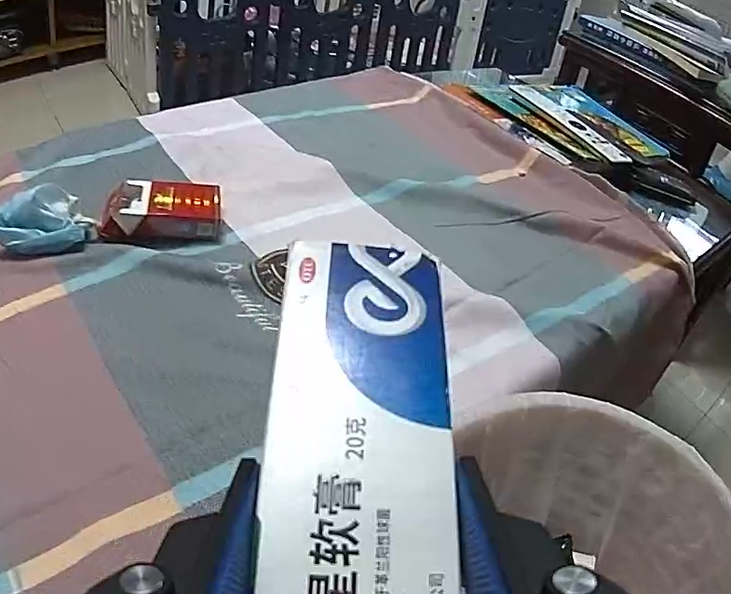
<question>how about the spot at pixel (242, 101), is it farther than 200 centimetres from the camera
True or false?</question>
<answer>false</answer>
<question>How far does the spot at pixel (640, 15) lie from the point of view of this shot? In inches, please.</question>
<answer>37.9</answer>
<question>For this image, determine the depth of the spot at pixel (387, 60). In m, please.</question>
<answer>1.917</answer>
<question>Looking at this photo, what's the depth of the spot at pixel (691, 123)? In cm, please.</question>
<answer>94.4</answer>
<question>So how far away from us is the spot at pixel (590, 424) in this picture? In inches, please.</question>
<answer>14.6</answer>
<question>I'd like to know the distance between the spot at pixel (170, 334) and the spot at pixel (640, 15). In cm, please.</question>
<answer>108.6</answer>
